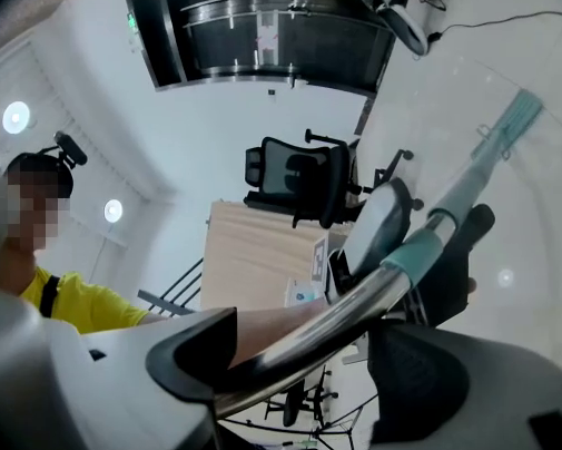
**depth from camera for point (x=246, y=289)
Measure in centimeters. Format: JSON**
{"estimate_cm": 195.2}

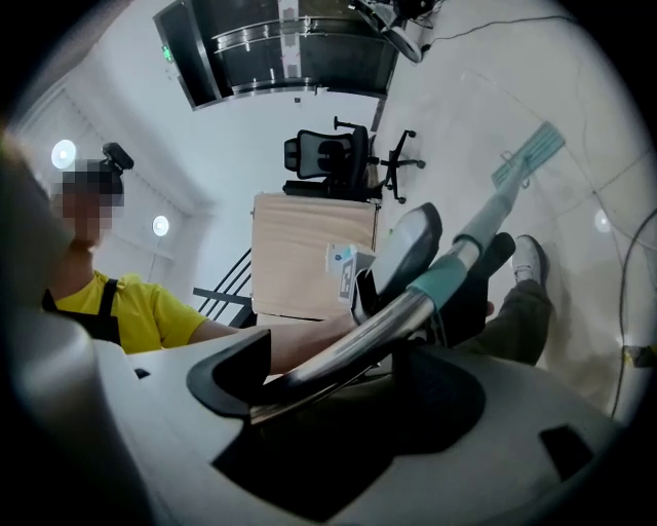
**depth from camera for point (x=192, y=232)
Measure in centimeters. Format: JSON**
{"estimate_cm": 401.9}

